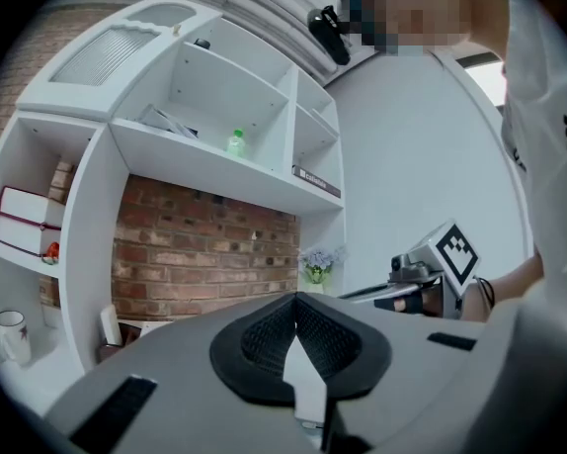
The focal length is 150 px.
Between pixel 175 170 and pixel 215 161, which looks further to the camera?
pixel 175 170

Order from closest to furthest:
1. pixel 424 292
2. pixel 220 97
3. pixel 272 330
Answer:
1. pixel 272 330
2. pixel 424 292
3. pixel 220 97

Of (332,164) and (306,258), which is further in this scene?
(332,164)

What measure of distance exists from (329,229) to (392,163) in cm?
62.2

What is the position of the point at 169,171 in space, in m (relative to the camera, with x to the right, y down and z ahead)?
(-0.306, -0.144, 0.331)

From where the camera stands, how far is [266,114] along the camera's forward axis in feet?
1.60

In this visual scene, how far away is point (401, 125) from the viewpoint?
2.193 ft

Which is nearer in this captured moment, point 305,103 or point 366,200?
point 305,103

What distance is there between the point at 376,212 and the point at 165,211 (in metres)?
1.01

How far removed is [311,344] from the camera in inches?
3.24

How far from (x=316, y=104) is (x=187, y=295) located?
109.0 centimetres

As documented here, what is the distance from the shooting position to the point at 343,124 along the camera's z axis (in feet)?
3.32

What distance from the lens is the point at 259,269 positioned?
0.65m

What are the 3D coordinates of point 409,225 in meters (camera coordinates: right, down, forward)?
(0.659, -0.006, 0.629)

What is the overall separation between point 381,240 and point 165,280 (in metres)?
1.00

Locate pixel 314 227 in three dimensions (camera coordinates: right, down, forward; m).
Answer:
(0.139, 0.005, 0.653)

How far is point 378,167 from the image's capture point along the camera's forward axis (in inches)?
30.76

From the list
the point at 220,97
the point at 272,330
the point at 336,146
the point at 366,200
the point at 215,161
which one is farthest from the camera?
the point at 366,200

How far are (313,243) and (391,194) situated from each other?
21.87 inches

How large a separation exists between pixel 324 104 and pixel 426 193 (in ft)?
2.45

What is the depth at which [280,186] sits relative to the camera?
40.5 centimetres

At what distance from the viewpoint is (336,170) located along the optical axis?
58.1 centimetres

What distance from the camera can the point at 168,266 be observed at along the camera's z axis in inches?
16.99
